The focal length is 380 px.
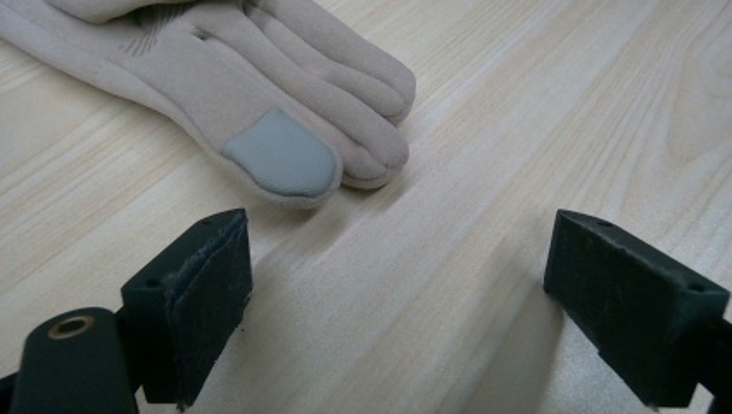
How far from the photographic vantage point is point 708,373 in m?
0.062

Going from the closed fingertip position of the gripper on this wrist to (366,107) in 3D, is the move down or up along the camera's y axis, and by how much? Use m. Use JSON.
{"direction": "up", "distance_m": 0.038}

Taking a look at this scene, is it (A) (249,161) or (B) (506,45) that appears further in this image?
(B) (506,45)

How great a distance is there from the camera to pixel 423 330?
100 mm

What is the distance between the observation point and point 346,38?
0.413 feet

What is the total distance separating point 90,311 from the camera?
2.38 inches

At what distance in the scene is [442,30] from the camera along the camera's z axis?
154 millimetres

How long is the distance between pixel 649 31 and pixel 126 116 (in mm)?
208

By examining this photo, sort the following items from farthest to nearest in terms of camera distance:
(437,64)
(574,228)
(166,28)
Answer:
1. (437,64)
2. (166,28)
3. (574,228)

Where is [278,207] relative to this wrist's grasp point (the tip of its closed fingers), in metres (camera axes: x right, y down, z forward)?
(-0.037, -0.007, 0.003)

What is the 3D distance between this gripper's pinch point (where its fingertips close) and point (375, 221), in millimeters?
8

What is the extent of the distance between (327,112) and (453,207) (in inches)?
1.91

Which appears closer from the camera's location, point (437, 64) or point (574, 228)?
point (574, 228)

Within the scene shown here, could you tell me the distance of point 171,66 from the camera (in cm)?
11.6

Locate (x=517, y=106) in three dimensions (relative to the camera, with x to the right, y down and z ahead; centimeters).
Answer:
(5.5, -3.7, 13.6)

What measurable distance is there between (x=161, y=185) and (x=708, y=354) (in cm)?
13.9

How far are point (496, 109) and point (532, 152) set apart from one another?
0.069ft

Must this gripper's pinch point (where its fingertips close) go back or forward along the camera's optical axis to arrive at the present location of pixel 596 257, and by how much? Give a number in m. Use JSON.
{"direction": "back", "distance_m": 0.037}

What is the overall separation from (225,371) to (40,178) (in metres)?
0.090

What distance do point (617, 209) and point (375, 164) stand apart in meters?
0.077

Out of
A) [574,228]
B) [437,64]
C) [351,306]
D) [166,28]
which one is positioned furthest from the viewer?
[437,64]

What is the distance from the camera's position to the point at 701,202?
118mm

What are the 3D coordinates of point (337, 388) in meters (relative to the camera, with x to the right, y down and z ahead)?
(-0.007, 0.046, 0.094)

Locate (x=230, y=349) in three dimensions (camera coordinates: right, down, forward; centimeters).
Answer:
(-3.6, 3.7, 9.8)

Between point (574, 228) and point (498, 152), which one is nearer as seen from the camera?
point (574, 228)

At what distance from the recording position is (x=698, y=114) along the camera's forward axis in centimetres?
13.4

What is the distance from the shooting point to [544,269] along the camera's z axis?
10.8cm
